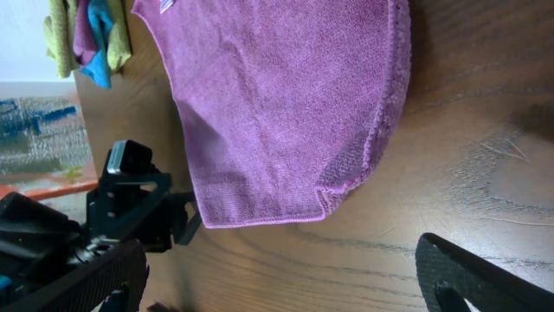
How deep is the lilac cloth at 287,69 relative to the fingertips, in the gripper's pointing direction, in mm?
143
how far to strafe and how far to raise or lower to aim at the lilac cloth at 287,69
Answer in mm.
right: 9, then up: 42
